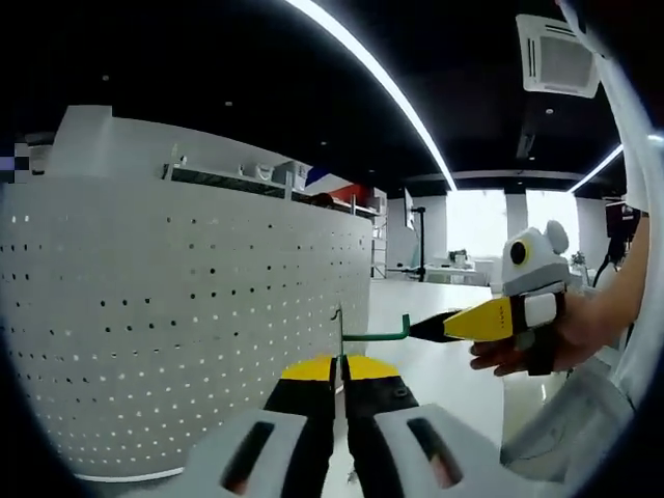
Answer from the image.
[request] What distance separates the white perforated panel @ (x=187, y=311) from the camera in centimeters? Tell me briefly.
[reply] 18.4 cm from the camera.
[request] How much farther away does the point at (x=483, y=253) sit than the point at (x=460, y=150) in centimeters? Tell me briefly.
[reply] Looks like 93.3 cm.
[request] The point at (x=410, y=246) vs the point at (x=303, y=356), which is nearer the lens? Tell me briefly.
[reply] The nearer one is the point at (x=303, y=356).
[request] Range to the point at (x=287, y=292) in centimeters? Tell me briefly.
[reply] Estimated at 29.6 cm.
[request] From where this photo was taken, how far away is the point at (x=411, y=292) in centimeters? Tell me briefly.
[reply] It's roughly 149.4 cm from the lens.
